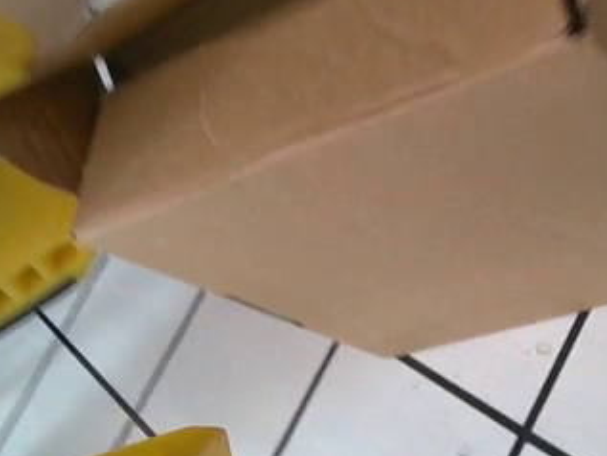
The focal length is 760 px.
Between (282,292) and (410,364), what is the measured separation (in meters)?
0.086

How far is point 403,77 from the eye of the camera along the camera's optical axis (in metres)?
0.157

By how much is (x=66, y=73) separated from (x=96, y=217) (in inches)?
1.65

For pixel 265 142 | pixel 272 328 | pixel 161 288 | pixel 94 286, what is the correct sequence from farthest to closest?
pixel 94 286 > pixel 161 288 > pixel 272 328 > pixel 265 142

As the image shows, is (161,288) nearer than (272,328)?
No

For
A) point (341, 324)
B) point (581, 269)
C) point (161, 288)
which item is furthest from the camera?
point (161, 288)

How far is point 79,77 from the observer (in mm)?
222

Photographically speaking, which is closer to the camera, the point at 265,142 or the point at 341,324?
the point at 265,142

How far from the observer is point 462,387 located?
0.951ft

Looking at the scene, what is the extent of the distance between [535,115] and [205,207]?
0.087 meters

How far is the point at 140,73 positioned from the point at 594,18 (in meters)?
0.127

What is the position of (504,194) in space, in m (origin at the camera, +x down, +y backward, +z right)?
(-0.008, -0.188, 0.051)

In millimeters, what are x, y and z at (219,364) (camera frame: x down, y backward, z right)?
(67, -385, -40)

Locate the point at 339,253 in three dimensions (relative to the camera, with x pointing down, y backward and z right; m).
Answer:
(0.007, -0.223, 0.011)

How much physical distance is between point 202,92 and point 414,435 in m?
0.168

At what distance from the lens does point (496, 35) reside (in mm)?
144

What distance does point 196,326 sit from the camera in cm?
40.6

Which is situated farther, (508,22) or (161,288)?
(161,288)

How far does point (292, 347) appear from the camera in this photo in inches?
14.04

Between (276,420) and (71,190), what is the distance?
0.544 feet

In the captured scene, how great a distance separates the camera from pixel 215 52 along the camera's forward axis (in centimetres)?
19.8

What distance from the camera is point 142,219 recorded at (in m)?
0.205

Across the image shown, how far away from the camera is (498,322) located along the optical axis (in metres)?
0.277
